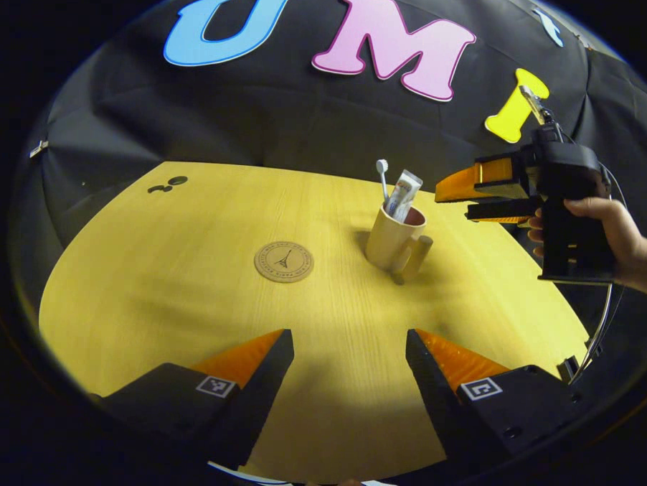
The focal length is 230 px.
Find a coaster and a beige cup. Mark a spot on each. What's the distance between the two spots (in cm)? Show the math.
Coaster: at (285, 262), depth: about 32.6 cm
Beige cup: at (397, 244), depth: about 33.8 cm
Offset in the image plane: about 16.9 cm
Depth offset = 33.8 - 32.6 = 1.2 cm
Distance = sqrt(offset in the image plane^2 + depth offset^2) = sqrt(16.9^2 + 1.2^2) = 16.9 cm
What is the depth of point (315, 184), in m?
0.573
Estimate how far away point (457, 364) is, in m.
0.093
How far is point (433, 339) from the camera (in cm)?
12.6
